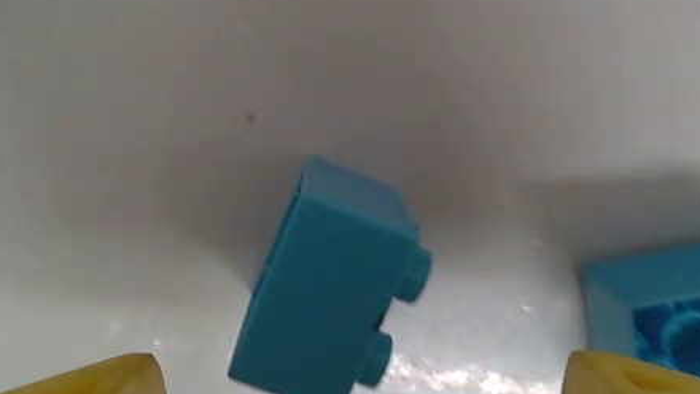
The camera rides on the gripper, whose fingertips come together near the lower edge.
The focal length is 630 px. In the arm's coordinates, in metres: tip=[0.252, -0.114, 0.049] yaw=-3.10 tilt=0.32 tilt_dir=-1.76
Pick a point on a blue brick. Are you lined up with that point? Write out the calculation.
Blue brick: at (328, 288)
Going straight down, the gripper lands at: (362, 379)
Gap right in the picture ≈ -0.004 m
Gap up in the picture ≈ 0.014 m
Picture right, in the arm's axes = (cos(yaw), sin(yaw)) = (cos(-3.10), sin(-3.10)) = (-0.999, -0.042)
Picture up, in the arm's axes = (-sin(yaw), cos(yaw)) = (0.042, -0.999)
Move = gap right × picture right + gap up × picture up = -0.004 × (-0.999, -0.042) + 0.014 × (0.042, -0.999) = (0.005, -0.014) m
New position = tip + move = (0.252, -0.114) + (0.005, -0.014) = (0.257, -0.128) m
Distance to move = √(0.005² + (-0.014)²) = 0.015 m
Lined up (within 0.02 m)? 0.015 < 0.02, so yes
